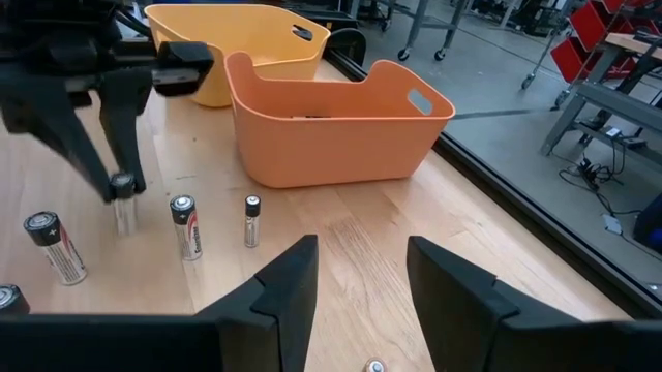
gripper to the orange bin at pixel column 329, row 132 move?? left right up down fwd back
Give it in centimetres.
left: 1.4 centimeters / up: 0.4 centimeters / forward: 16.5 centimeters
What lateral offset do the fingertips have to make up to be aligned with the battery at pixel column 42, row 225 (centimetres)?
left: 16.1 centimeters
Give the along-axis distance from the fingertip plane to the battery at pixel column 42, row 225. Give it in centimetres.
5.9 centimeters
